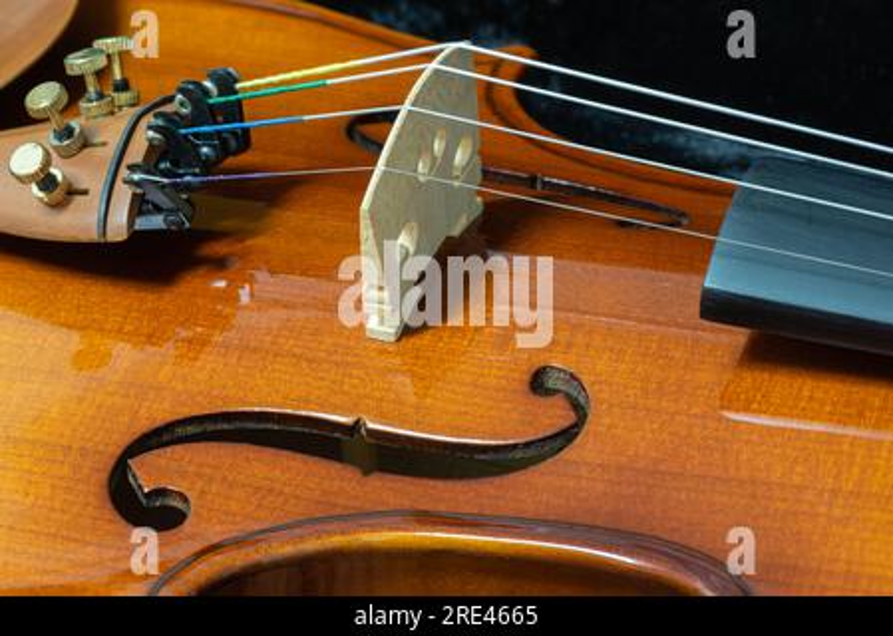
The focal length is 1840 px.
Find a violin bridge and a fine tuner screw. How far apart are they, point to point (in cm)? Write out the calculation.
Violin bridge: at (420, 189), depth ≈ 24.8 cm
Fine tuner screw: at (52, 112), depth ≈ 25.3 cm
Offset across the image ≈ 5.2 cm
Depth offset = 25.3 - 24.8 = 0.5 cm
Total distance = √(offset across the image² + depth offset²) = √(5.2² + 0.5²) = 5.2 cm
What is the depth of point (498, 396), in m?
0.24
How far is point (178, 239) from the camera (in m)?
0.26
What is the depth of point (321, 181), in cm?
27.6
